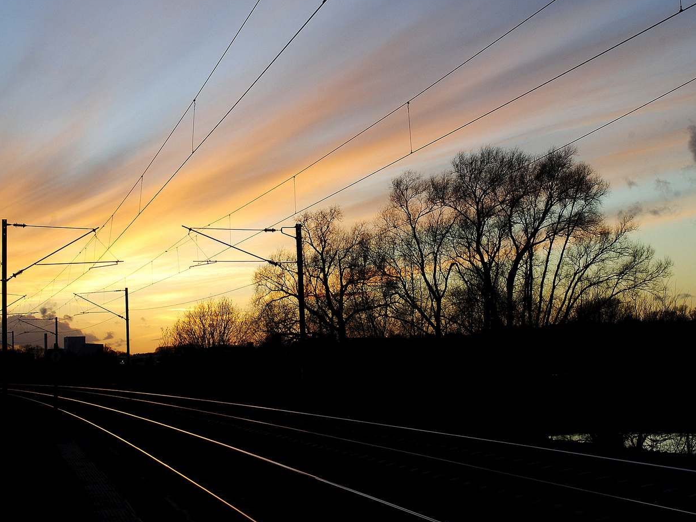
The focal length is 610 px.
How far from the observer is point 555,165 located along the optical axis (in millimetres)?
41322

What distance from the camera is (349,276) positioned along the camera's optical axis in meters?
53.8

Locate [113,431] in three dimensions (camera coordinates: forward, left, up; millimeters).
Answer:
(24247, 9074, -6594)

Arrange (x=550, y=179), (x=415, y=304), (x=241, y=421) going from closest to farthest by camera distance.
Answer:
(x=241, y=421) < (x=550, y=179) < (x=415, y=304)

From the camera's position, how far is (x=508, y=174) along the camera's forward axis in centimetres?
4252

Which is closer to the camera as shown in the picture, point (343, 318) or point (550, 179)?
point (550, 179)

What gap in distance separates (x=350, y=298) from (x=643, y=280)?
23.6 meters

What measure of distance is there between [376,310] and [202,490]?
40.2 meters

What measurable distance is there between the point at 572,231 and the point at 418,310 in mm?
13504

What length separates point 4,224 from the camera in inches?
1053

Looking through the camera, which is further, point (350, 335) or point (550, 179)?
point (350, 335)

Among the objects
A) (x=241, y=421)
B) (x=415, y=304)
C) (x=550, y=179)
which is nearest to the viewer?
(x=241, y=421)

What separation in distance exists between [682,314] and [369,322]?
81.1 feet

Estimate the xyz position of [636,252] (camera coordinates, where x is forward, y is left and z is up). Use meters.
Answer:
(40.20, -19.21, 0.58)

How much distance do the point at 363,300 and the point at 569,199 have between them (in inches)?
763

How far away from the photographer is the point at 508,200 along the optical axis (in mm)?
42354

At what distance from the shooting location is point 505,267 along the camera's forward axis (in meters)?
42.7

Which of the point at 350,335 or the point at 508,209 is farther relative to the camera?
the point at 350,335

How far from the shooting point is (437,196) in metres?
45.5

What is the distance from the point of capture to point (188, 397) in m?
41.8

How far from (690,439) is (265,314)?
124 feet

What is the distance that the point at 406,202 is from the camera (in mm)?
47742

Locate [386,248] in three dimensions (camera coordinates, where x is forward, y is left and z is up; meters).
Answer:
(50.57, -3.18, 1.02)
